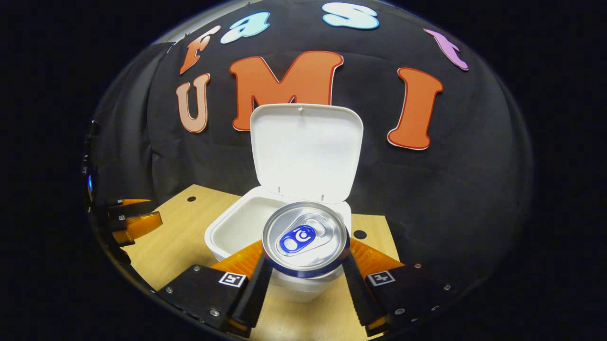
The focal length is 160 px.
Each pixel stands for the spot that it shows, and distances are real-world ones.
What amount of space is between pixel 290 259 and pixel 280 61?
19.17 inches

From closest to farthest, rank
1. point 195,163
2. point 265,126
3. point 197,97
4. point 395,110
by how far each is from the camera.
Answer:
1. point 265,126
2. point 395,110
3. point 197,97
4. point 195,163

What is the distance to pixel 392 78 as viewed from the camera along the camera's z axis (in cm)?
27.2

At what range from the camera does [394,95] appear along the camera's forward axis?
0.981 feet

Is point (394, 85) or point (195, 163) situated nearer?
point (394, 85)

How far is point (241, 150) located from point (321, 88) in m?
0.368

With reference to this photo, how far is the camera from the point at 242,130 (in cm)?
46.9

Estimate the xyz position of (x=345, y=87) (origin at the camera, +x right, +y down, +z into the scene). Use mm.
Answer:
(108, -256, 324)

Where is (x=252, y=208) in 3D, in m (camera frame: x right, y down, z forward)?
(-0.102, 0.076, 0.280)

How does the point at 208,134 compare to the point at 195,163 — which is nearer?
the point at 208,134

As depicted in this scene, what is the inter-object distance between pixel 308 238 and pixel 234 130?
0.509 m

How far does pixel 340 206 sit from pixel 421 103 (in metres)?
0.392

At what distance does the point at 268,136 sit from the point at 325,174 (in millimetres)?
125

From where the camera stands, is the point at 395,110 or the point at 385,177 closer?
the point at 395,110

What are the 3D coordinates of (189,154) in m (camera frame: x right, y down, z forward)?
(-0.606, -0.122, 0.629)

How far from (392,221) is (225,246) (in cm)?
63.2

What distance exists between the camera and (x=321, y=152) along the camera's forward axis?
0.238 m

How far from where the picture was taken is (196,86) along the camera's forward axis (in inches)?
15.89

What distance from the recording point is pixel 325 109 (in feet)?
0.650

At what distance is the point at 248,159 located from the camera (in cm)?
53.9

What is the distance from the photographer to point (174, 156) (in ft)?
2.148

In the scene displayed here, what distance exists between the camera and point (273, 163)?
278 millimetres

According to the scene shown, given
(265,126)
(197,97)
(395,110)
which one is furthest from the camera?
(197,97)
